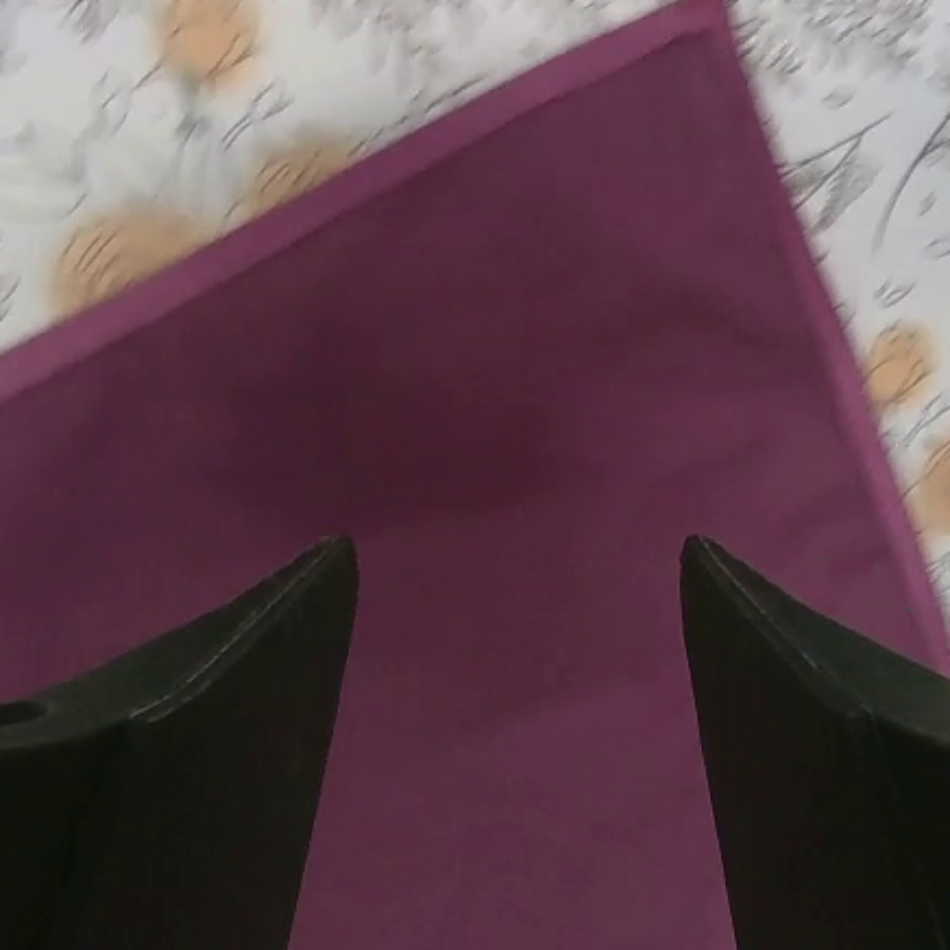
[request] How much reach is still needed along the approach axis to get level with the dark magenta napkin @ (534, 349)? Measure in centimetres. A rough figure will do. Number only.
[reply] 6
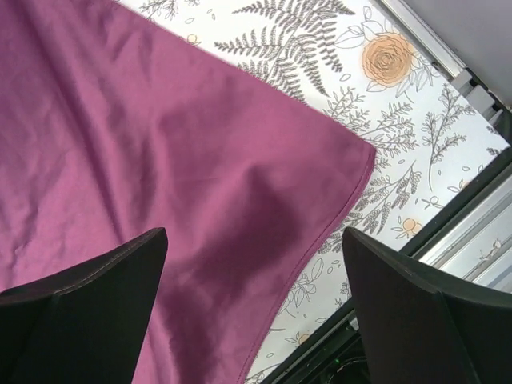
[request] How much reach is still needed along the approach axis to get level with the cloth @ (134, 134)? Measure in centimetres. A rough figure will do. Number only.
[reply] 13
